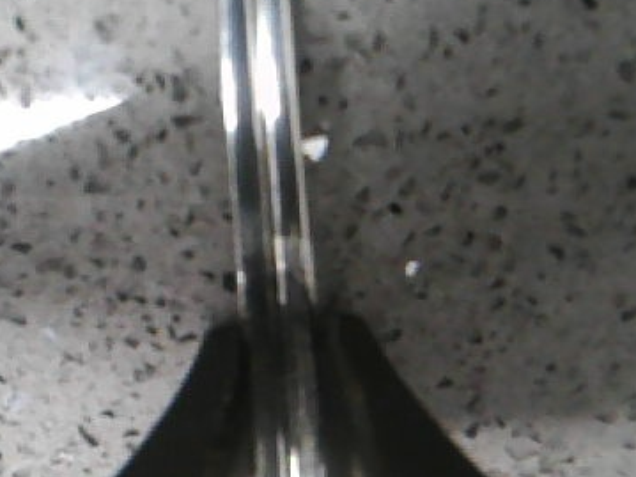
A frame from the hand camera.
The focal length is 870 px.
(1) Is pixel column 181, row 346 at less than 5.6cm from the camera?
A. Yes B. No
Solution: B
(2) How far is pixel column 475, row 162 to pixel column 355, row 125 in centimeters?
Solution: 1.7cm
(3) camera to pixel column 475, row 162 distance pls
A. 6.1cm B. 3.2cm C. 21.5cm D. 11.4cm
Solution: D
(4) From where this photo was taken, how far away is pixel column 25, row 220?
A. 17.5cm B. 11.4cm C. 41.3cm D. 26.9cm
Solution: B
